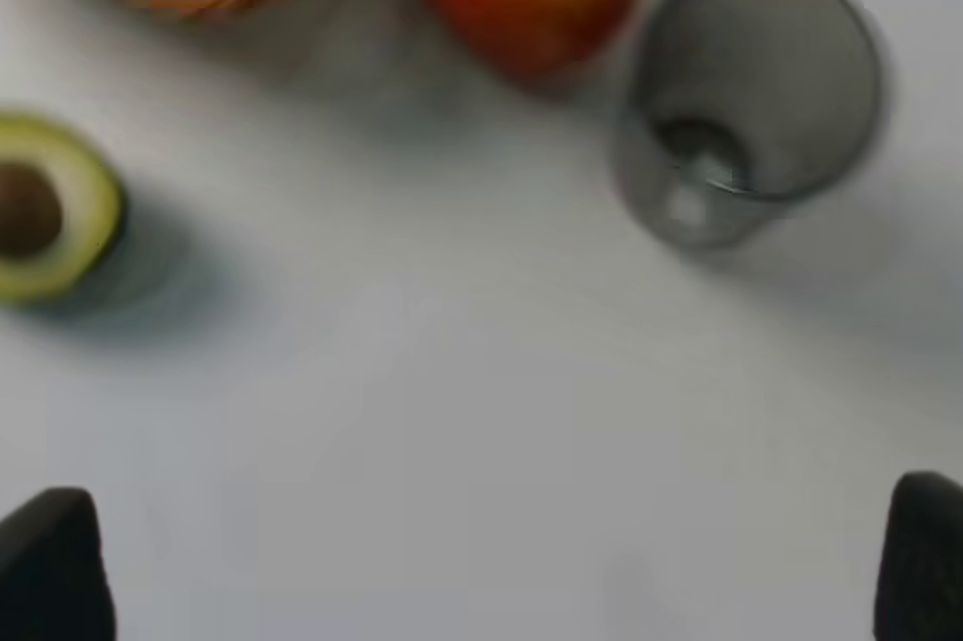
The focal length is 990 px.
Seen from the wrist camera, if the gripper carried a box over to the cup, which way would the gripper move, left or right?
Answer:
right
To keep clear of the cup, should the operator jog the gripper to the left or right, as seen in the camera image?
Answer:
left
